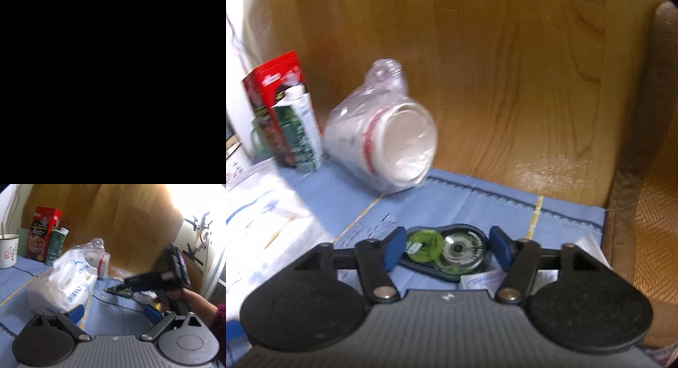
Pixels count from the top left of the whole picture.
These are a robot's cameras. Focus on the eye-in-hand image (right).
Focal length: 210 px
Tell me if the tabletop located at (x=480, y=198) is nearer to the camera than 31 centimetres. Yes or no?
yes
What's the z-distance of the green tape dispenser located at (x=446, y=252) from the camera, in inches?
That's 5.1 inches.
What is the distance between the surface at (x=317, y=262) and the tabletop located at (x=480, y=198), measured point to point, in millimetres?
Close to 158 millimetres.
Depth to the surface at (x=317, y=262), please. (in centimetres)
7.0 centimetres, roughly.
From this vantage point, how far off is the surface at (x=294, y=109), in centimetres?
22.2 centimetres from the camera.
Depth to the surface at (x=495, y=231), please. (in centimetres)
The camera is 11.9 centimetres from the surface at (x=495, y=231).
